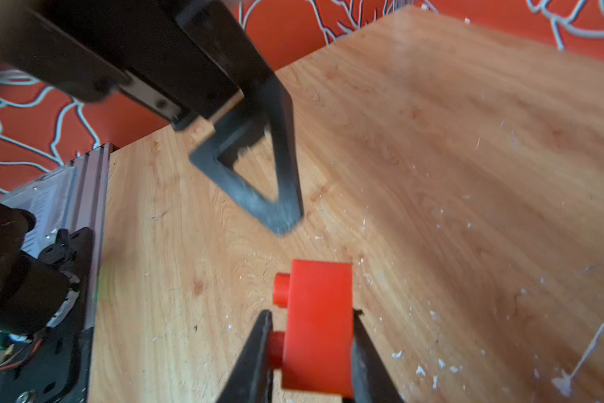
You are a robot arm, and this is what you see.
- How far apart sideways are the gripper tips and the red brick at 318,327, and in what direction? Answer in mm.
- Right by 3 mm
